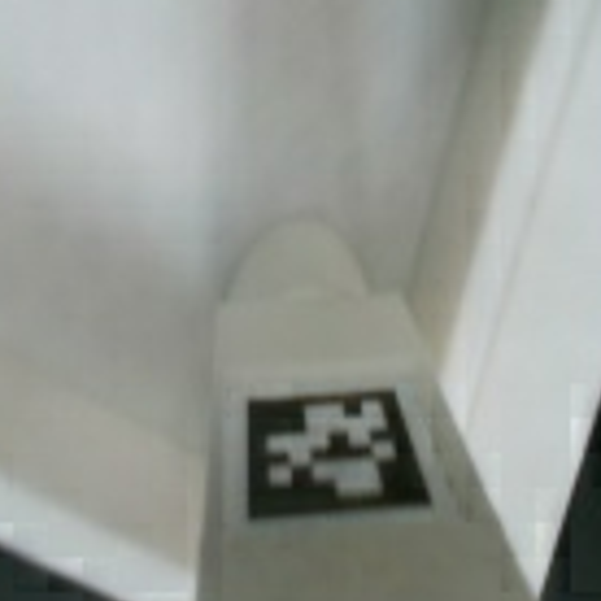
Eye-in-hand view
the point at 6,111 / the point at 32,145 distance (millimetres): 6
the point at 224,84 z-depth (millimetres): 131
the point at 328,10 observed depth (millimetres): 130
